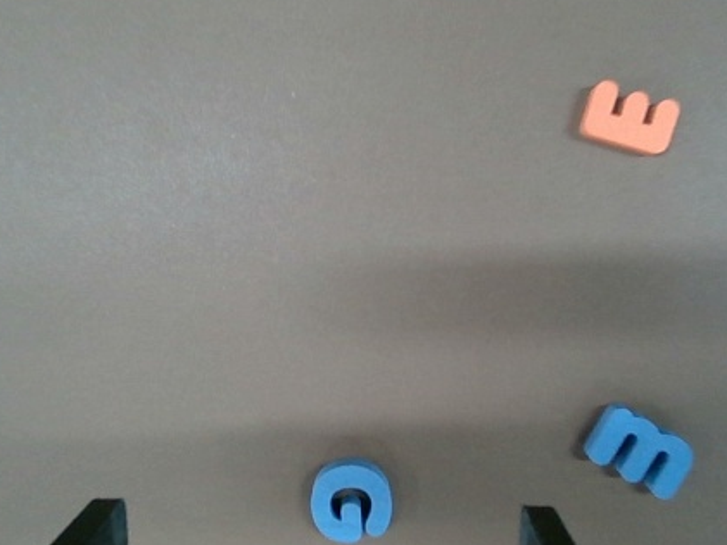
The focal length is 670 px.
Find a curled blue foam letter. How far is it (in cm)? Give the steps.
Pixel: (351, 483)
Edges: (351, 459), (351, 542)
Apparent size = 542 − 459 = 83 px
Actual size ≈ 3.3 cm
Distance = focal length × actual size ÷ apparent size = 670 × 3.3 ÷ 83 = 26.6 cm
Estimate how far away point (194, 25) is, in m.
0.25
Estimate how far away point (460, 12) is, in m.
0.25
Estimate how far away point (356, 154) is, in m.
0.26
